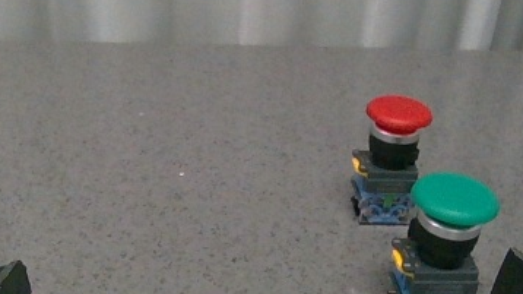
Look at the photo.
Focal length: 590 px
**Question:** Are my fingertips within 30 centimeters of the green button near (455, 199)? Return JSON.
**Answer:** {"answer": true}

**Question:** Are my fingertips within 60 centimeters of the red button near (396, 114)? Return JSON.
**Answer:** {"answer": true}

